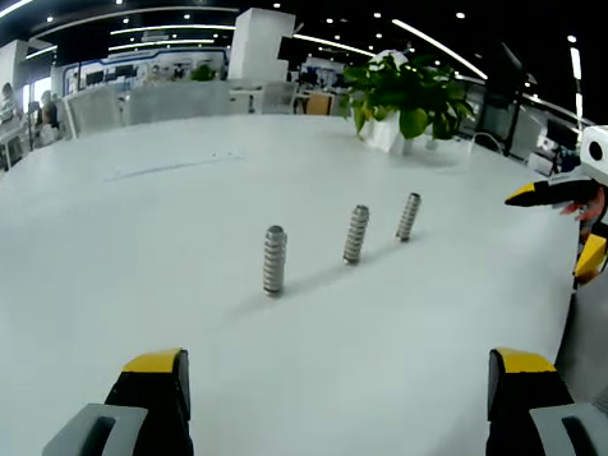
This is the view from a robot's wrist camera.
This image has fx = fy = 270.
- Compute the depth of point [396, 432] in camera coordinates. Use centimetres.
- ~11.6 centimetres
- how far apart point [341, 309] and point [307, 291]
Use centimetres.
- ~3.3 centimetres
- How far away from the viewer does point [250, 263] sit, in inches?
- ~9.6 inches
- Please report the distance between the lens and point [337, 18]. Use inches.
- ~170.2 inches
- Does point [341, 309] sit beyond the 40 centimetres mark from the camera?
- no
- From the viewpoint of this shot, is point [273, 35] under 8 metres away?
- yes
